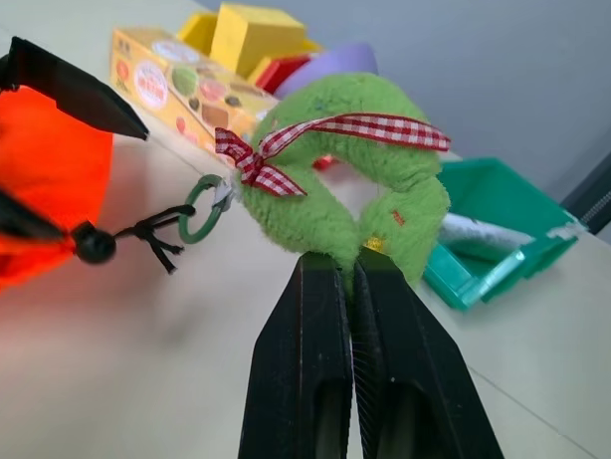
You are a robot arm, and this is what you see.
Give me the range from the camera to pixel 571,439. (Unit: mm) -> Around 287 mm.
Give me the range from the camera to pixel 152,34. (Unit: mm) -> Around 407 mm.
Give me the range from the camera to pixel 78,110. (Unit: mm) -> Around 205 mm.
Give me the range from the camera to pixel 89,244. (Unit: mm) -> Around 166 mm.
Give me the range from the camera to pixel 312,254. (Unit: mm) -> Around 96 mm.
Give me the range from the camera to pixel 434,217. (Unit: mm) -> Around 104 mm.
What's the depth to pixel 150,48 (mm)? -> Around 382 mm.
